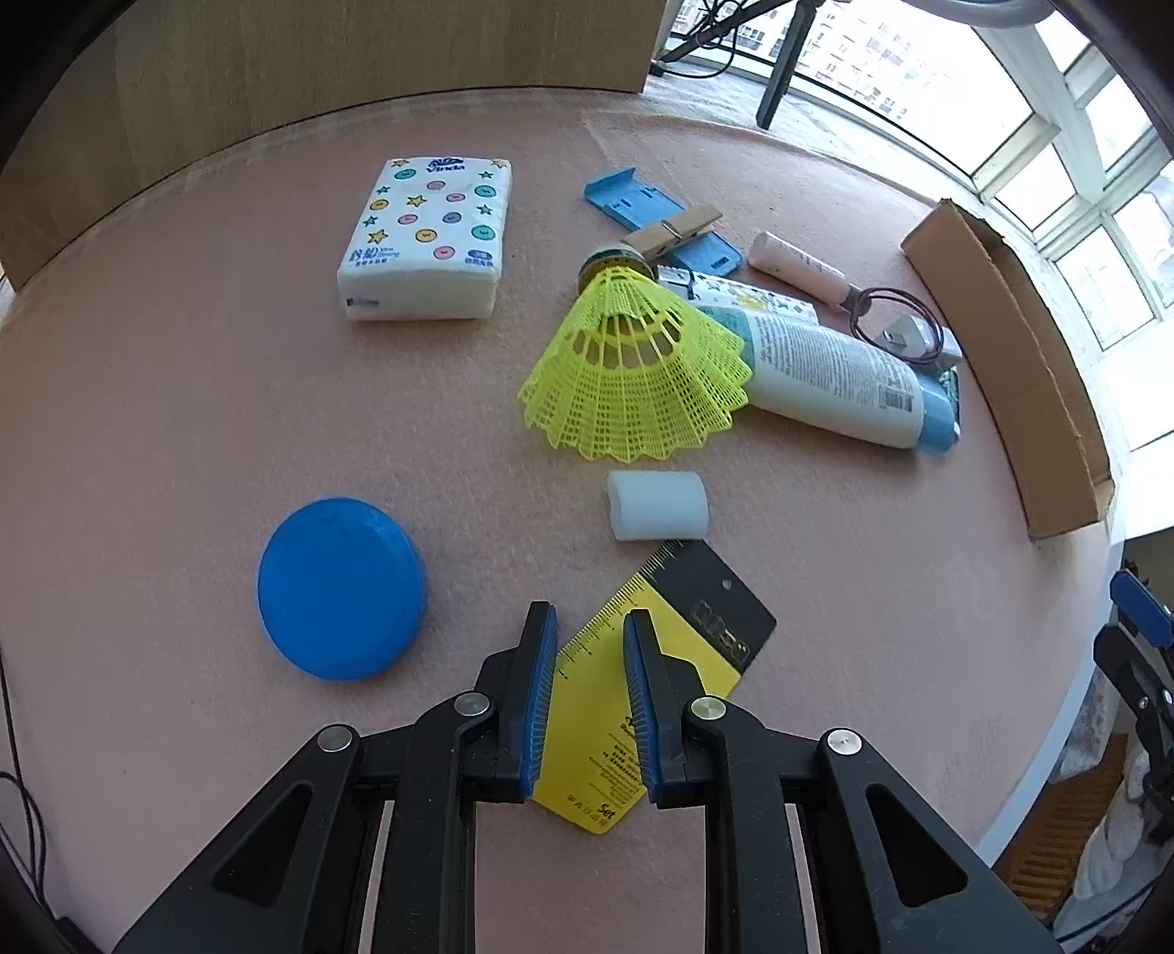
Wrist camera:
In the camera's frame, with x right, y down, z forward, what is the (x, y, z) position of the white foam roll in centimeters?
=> [2.0, 0.2, 13.1]
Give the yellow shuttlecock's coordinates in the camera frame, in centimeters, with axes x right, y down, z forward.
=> [1.6, -4.0, 14.7]
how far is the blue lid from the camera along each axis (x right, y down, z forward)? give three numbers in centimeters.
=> [-6.5, 2.3, 10.4]
